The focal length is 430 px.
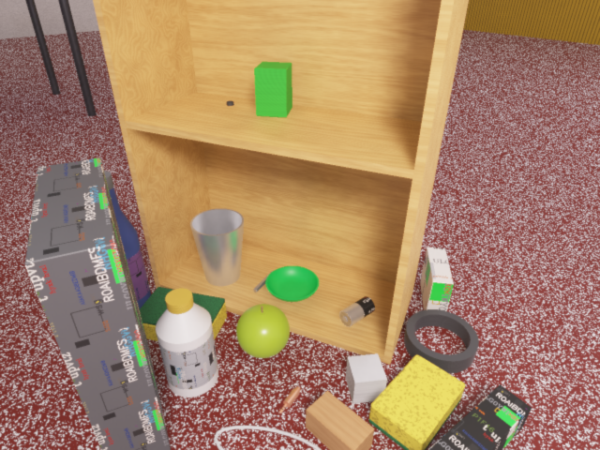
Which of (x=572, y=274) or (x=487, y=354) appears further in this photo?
(x=572, y=274)

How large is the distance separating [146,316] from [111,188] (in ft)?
0.607

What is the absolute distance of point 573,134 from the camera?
1.371 meters

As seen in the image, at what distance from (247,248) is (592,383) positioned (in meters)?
0.560

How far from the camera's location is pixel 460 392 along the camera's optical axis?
50.8 cm

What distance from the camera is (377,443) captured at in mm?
484

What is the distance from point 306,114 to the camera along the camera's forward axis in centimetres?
58.6

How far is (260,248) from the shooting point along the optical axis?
0.793 meters

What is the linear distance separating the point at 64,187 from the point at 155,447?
0.904ft

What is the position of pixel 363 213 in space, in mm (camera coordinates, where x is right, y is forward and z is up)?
(100, 670, 18)

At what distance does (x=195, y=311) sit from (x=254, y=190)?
29.0 centimetres

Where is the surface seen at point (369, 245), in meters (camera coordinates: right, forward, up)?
(0.114, 0.694, -0.033)

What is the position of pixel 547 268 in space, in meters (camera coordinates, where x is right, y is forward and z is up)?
(0.446, 0.765, -0.078)

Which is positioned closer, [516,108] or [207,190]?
[207,190]

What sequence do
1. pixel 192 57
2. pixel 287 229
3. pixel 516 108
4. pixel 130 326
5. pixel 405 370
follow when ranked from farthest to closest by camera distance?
1. pixel 516 108
2. pixel 287 229
3. pixel 192 57
4. pixel 405 370
5. pixel 130 326

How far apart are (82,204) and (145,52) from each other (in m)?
0.296

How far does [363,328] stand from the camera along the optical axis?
2.042 feet

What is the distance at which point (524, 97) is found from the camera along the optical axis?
5.756 ft

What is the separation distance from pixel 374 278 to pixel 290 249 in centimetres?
15.8

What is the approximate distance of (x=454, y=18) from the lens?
379 millimetres

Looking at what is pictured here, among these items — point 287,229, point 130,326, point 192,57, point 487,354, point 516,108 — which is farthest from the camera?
point 516,108

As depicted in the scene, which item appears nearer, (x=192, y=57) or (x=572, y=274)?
(x=192, y=57)

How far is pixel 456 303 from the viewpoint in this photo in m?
0.685
